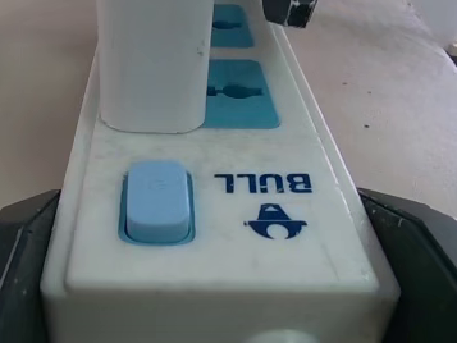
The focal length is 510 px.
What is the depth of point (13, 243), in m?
0.078
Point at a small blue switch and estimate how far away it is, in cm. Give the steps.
Pixel: (158, 188)
Edges: (124, 202), (191, 202)
Apparent size = 191 - 124 = 67 px
Real size ≈ 1.1 cm
Distance = focal length * real size / apparent size = 510 * 1.1 / 67 = 8.4 cm
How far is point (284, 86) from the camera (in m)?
0.128
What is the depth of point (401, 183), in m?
0.161
